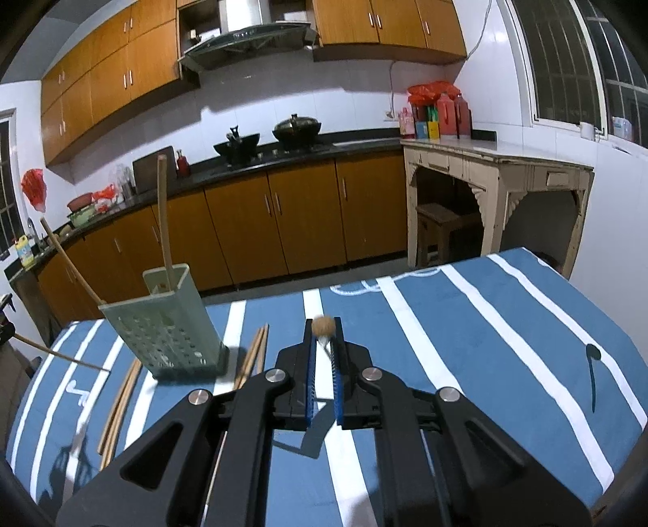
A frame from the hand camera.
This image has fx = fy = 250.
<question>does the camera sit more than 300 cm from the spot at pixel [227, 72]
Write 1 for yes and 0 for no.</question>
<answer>0</answer>
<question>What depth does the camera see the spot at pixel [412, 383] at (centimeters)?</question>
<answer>24.9 cm.</answer>
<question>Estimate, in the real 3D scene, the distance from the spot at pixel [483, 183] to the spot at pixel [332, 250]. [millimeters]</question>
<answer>1023 mm.</answer>
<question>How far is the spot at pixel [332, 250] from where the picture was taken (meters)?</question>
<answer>1.558 m.</answer>
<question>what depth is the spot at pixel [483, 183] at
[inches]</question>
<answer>26.3 in.</answer>
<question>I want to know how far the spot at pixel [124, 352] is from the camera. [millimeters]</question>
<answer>325 mm.</answer>
